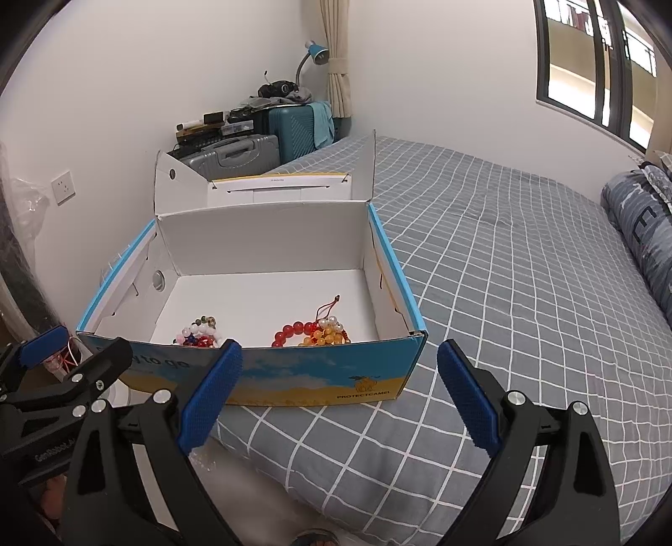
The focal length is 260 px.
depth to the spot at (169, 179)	14.1in.
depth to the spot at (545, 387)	9.3in.
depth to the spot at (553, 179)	34.8in.
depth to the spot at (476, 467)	6.9in.
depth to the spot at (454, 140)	42.1in.
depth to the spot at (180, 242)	14.0in.
